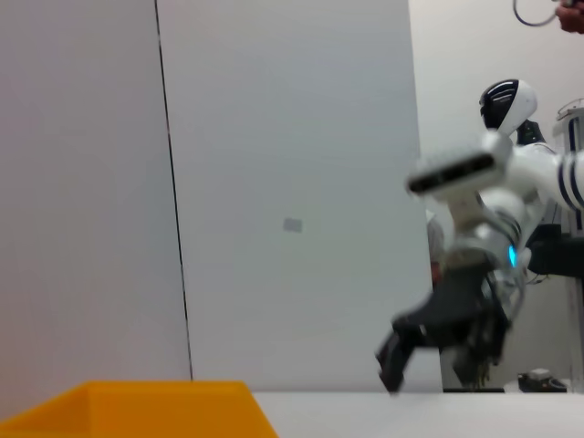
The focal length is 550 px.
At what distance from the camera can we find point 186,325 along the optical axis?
913 mm

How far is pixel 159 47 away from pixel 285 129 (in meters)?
0.246

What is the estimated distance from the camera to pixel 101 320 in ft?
2.345

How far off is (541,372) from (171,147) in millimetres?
1662

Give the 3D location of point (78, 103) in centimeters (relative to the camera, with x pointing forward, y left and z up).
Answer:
(70.7, 26.1, 14.9)

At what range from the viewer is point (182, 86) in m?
0.886

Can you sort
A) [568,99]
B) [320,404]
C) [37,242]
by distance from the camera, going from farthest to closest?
[568,99], [320,404], [37,242]

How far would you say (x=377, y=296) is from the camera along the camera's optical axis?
2.732 feet

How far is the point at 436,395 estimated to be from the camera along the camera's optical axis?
0.787 m

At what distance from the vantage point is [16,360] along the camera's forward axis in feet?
1.904

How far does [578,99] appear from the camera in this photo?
2220mm

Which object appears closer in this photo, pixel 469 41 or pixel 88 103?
pixel 88 103

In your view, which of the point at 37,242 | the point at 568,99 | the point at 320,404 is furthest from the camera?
the point at 568,99

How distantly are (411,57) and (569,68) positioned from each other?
69.72 inches

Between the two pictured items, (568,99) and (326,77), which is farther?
(568,99)

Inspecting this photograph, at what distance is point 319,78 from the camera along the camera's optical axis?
83.7cm

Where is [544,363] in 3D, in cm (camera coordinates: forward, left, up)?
(226.6, -104.3, -57.6)

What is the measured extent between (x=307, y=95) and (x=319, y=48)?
0.070 metres

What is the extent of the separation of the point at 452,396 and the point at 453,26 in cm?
196.8

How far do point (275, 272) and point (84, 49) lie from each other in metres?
0.414

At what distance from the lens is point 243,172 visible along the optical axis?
87.2cm

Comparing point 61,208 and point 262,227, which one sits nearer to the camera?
point 61,208

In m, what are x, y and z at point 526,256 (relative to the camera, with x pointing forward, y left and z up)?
(1.778, -0.761, -0.113)
